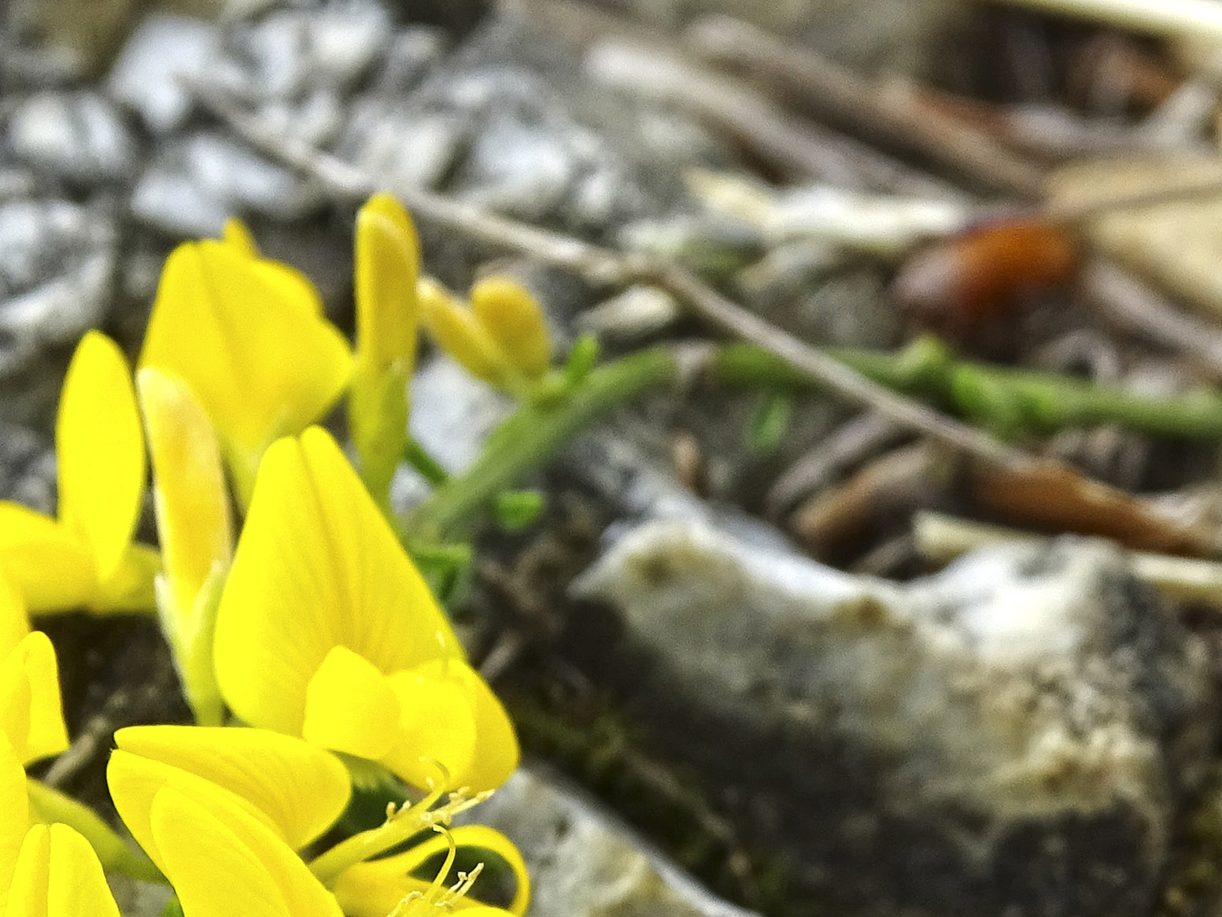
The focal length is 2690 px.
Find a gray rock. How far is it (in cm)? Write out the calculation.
Location: (927, 756)
Edges: (593, 567), (1158, 896)
Apparent size = √((1158 - 593)² + (896 - 567)²) = 654 px
True size ≈ 2.7 cm
Distance from the camera = focal length × true size / apparent size = 2690 × 2.7 / 654 = 11.1 cm
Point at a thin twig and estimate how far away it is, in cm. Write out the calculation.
Location: (635, 272)
Edges: (197, 92), (1101, 488)
Apparent size = √((1101 - 197)² + (488 - 92)²) = 987 px
True size ≈ 4.4 cm
Distance from the camera = focal length × true size / apparent size = 2690 × 4.4 / 987 = 12.0 cm
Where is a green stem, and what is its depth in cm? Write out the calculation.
Location: (538, 439)
Edges: (411, 532), (668, 347)
Apparent size = √((668 - 411)² + (532 - 347)²) = 317 px
True size ≈ 1.3 cm
Distance from the camera = focal length × true size / apparent size = 2690 × 1.3 / 317 = 11.0 cm
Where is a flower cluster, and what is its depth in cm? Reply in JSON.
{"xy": [258, 856], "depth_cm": 8.1}
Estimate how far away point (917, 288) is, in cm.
13.5
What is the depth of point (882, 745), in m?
0.110
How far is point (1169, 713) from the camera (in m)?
0.110
